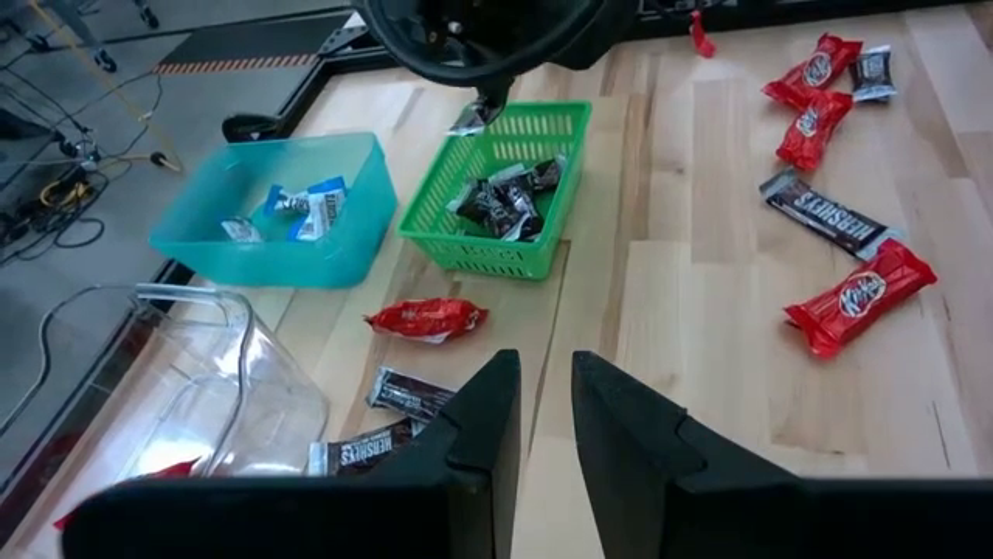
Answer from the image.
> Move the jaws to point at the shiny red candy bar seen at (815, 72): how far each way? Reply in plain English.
Approximately 24.9cm to the right and 8.0cm up.
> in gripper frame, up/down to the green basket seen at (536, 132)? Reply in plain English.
Roughly 3.0cm up.
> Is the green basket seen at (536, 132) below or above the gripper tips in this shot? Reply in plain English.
The green basket seen at (536, 132) appears above the gripper tips in the shot.
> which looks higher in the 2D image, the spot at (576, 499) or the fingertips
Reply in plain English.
In the 2D image, the fingertips appear higher than the spot at (576, 499).
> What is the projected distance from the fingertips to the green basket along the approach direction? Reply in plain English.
Looks like 35.0cm.
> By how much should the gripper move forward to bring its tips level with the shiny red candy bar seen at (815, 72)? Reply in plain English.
I'd say 35.2cm.
